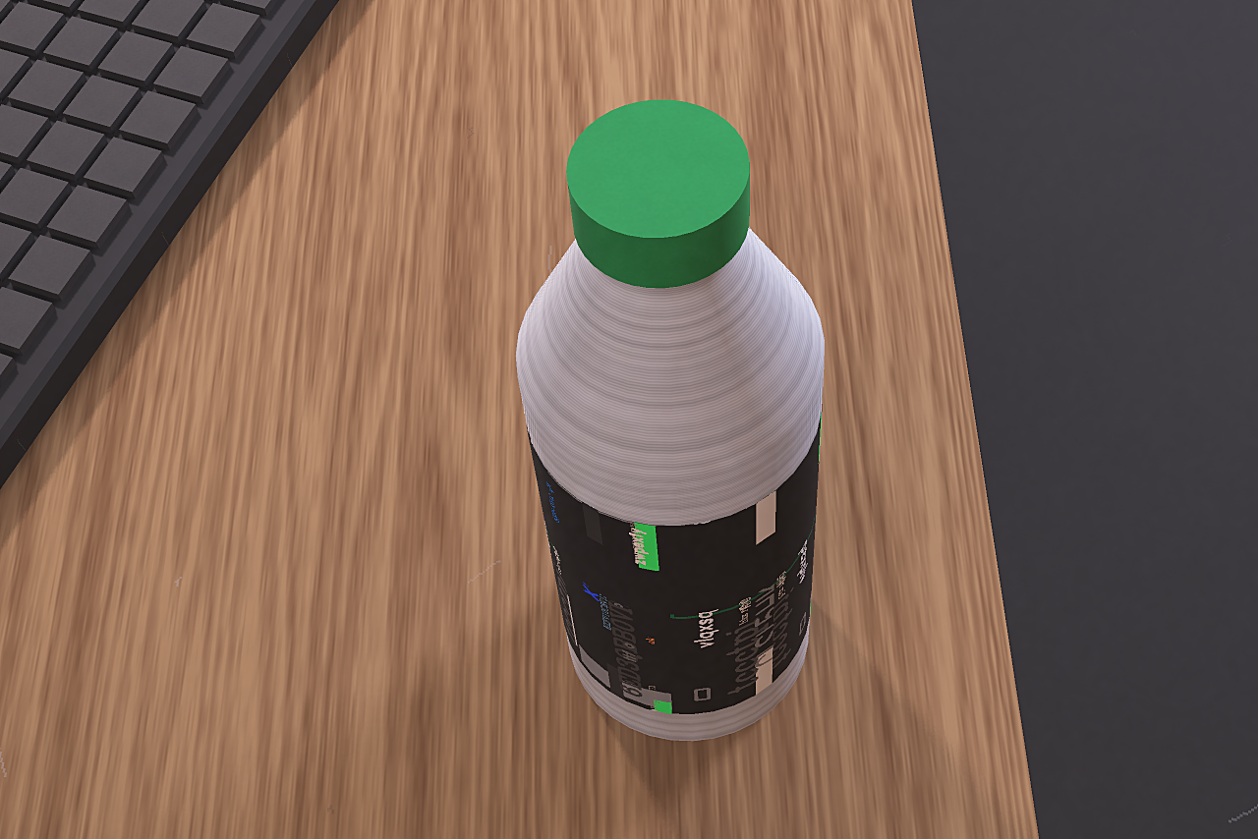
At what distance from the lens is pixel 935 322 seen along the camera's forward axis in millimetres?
477

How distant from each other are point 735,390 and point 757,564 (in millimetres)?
54

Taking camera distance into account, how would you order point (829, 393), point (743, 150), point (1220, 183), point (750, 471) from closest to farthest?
1. point (743, 150)
2. point (750, 471)
3. point (829, 393)
4. point (1220, 183)

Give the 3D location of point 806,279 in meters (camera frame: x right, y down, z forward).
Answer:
(0.048, -0.038, 0.487)

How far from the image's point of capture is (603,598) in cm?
36.6

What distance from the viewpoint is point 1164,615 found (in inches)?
16.76

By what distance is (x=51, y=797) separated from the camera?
416mm

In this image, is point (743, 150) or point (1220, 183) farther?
point (1220, 183)

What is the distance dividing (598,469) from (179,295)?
21.6 centimetres

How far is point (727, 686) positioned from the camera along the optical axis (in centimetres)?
39.3

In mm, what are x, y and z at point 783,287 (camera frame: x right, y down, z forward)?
(28, -24, 321)

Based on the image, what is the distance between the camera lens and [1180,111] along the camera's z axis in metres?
0.513

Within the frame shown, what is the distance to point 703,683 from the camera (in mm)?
389

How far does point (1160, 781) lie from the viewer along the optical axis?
40.3 centimetres

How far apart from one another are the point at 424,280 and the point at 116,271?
3.26 inches

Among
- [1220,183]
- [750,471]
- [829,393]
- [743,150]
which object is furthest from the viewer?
[1220,183]

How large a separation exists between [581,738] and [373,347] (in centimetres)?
12.8

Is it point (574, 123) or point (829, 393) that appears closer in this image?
point (829, 393)

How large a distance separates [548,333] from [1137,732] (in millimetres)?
180

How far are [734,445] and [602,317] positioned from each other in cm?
3.4

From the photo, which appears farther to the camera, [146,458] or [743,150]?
[146,458]

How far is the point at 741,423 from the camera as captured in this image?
316 mm

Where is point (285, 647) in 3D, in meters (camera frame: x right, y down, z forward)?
(-0.083, 0.055, 0.434)
